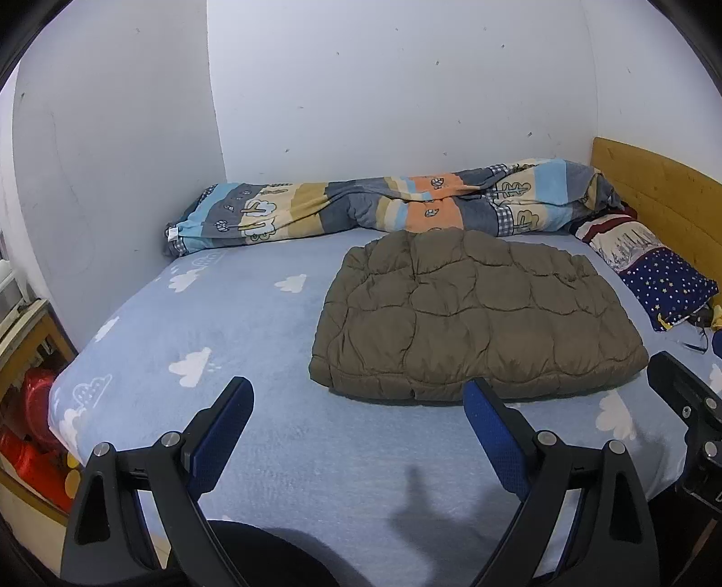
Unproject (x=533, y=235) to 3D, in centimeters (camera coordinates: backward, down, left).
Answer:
(-77.4, -19.6, -56.7)

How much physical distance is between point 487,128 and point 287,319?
3.850 feet

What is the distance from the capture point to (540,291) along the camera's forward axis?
0.354 metres

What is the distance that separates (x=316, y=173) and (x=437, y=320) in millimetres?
1104

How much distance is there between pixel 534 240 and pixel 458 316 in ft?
2.015

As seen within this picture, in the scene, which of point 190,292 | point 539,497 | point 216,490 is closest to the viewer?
point 539,497

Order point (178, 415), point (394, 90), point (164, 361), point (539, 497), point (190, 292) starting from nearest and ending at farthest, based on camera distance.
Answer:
point (539, 497), point (178, 415), point (164, 361), point (190, 292), point (394, 90)

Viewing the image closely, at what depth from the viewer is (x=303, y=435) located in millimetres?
305

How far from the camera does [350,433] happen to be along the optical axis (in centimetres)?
30.8

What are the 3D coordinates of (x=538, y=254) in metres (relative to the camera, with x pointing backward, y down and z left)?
(-0.423, -0.073, -0.318)

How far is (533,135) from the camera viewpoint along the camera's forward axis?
96.8 cm

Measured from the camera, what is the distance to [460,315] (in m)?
0.342

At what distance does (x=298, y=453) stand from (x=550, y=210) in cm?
92.4

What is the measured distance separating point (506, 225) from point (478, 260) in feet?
1.504

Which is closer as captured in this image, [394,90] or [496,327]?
[496,327]

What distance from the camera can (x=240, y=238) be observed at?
84.3 cm

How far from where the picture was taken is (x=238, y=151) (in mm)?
1169

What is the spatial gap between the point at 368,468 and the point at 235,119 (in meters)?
1.465

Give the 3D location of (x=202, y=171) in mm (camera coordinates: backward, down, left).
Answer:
(-1039, -566, 727)

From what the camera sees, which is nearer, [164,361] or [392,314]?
[392,314]

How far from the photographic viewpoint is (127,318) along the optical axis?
549 mm

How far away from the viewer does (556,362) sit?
0.275 m
